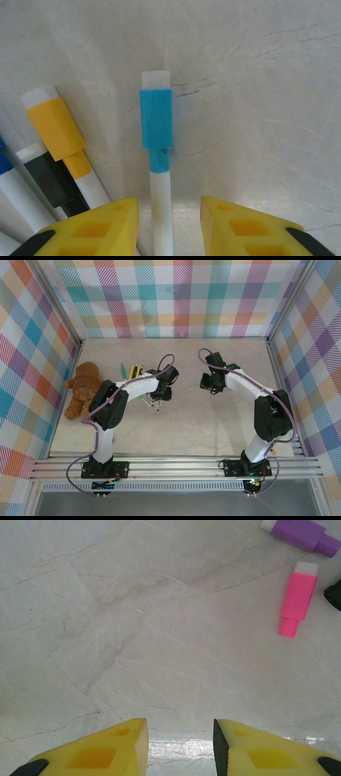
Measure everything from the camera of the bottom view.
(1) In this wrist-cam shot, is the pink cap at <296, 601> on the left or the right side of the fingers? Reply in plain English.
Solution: The side of the gripper that the pink cap at <296, 601> is on is the right.
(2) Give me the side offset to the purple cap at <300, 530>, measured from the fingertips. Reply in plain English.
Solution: Centering the tool tip on the purple cap at <300, 530> calls for a sideways translation of 0.062 m to the right.
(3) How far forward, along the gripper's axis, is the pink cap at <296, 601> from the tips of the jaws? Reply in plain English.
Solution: Projected onto the approach axis, the distance from the fingertips to the pink cap at <296, 601> comes to 0.064 m.
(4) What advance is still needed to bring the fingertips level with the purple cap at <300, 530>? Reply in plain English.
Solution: Moving straight along its axis, the tool tip reaches the level of the purple cap at <300, 530> after 0.076 m.
